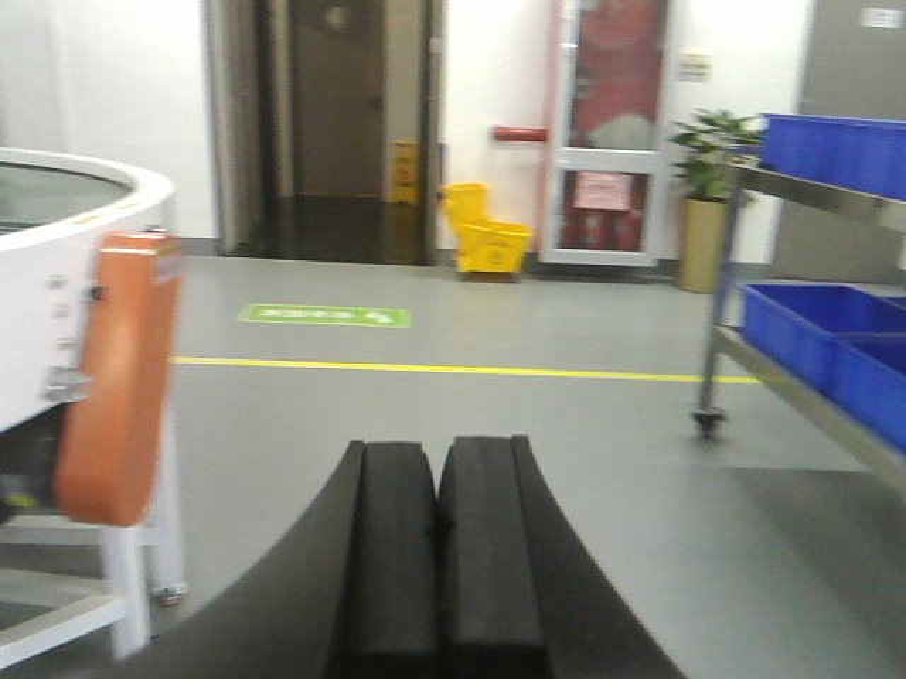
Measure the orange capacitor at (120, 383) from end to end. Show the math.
Real size ≈ 42.2 cm
Endpoints: (97, 523), (145, 232)
Size in the image = √((145 - 97)² + (523 - 232)²) = 295 px
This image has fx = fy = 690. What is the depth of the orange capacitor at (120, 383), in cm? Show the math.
Depth = focal length · real size / size in the image = 690 · 42.2 / 295 = 98.7 cm
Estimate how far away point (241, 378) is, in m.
2.568
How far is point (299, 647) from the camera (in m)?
0.072
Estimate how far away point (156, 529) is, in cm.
138.9
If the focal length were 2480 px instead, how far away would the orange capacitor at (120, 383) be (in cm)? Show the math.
Depth = focal length · real size / size in the image = 2480 · 42.2 / 295 = 354.8 cm
